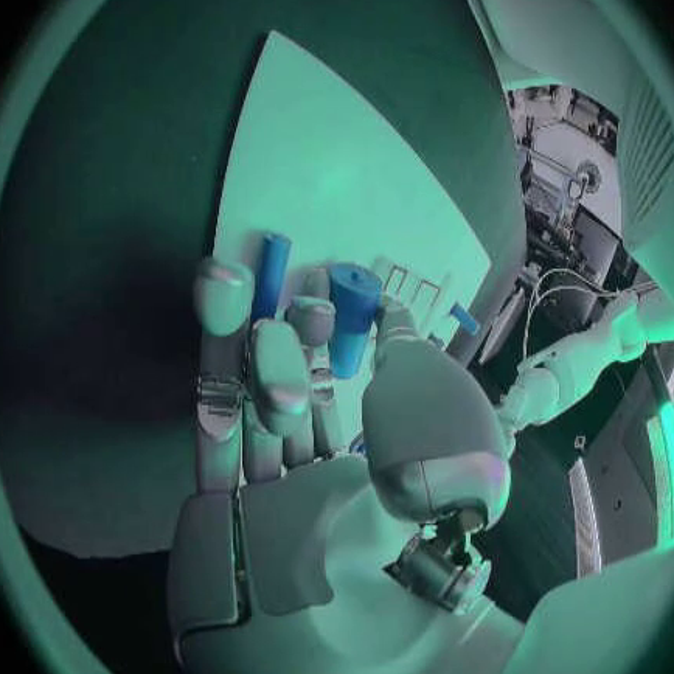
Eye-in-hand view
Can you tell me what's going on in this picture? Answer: A robotic hand reaches over a pale, pointed board with several blue cylindrical objects on it, with another robot arm and some equipment off to the right.
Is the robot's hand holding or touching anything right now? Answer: It seems to be gripping a blue cylinder.
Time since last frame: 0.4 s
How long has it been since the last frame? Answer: It has been 0.4 seconds since the last frame.
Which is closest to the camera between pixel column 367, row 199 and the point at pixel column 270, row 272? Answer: the point at pixel column 270, row 272
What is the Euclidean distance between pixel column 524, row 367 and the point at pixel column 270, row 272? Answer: 462 mm
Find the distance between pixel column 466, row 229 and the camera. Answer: 203 mm
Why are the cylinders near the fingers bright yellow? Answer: They're blue, not yellow.
